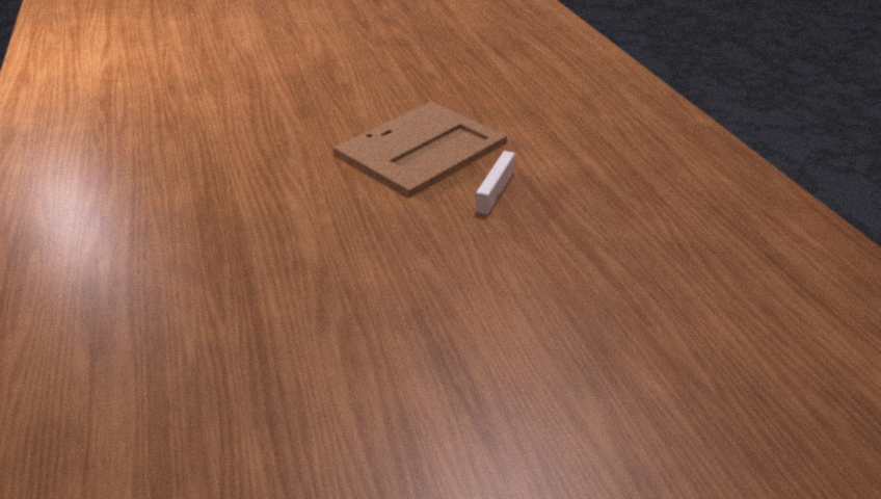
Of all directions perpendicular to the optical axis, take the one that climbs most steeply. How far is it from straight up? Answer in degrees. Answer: 39°
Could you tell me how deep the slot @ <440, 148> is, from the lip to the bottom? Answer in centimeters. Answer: 0.5 cm
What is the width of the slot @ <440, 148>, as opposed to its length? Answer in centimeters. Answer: 4.1 cm
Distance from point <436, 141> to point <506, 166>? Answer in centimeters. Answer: 10.2 cm
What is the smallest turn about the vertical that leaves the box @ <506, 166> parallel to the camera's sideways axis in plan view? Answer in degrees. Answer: 68°
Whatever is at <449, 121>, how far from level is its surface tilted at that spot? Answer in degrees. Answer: 0°
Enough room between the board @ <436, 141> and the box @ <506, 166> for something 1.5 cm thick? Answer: Yep
